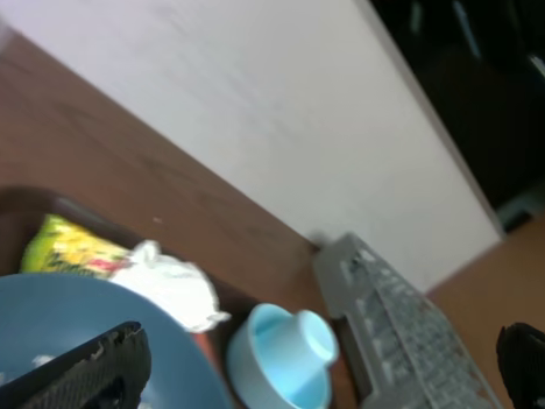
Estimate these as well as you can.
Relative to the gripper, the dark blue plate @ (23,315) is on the left.
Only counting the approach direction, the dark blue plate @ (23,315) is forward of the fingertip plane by 107 mm.
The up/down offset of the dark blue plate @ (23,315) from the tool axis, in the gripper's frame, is 87 mm down.
